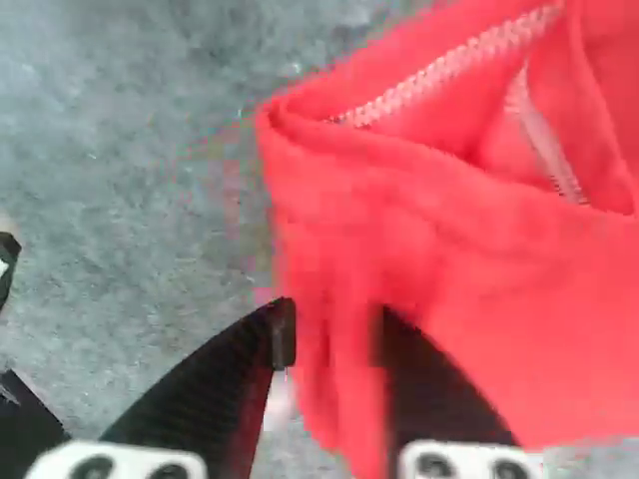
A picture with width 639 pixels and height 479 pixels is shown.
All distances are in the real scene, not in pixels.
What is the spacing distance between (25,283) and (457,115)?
182 mm

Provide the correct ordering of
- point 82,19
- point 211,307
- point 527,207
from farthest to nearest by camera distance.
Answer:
1. point 211,307
2. point 527,207
3. point 82,19

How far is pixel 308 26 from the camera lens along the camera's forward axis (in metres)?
0.135

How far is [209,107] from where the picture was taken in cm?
14.8

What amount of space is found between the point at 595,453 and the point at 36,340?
0.912ft

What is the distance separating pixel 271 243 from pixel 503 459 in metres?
0.116

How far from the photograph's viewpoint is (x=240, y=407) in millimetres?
92

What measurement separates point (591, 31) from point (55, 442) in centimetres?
29.2

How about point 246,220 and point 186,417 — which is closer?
point 186,417

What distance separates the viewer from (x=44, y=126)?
152 millimetres

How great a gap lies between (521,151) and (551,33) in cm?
3.7

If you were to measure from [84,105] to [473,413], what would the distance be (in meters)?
0.147

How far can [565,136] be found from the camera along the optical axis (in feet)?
0.491

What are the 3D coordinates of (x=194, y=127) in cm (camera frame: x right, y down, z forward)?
(-4.5, -3.8, 15.2)

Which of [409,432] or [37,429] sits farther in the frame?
[37,429]

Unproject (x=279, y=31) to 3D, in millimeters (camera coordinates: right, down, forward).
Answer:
(-15, -63, 136)

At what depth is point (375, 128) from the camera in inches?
5.74

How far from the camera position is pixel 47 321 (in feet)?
0.647

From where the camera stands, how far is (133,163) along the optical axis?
159mm

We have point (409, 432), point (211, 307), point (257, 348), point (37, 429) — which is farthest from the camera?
point (37, 429)

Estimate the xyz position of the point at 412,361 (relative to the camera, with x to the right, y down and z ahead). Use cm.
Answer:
(2.0, 3.0, 10.9)

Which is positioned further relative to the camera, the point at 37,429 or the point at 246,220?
the point at 37,429

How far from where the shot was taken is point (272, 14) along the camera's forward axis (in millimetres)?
134
